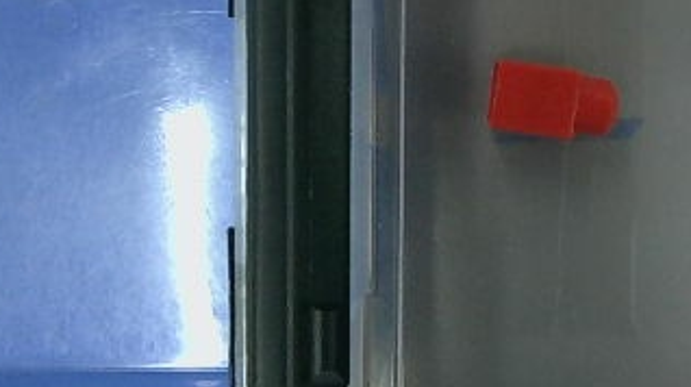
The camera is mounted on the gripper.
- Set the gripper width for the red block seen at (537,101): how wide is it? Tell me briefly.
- The red block seen at (537,101) is roughly 3.1 cm across.
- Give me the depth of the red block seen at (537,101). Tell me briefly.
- The red block seen at (537,101) appears at a camera distance of 44.7 cm.
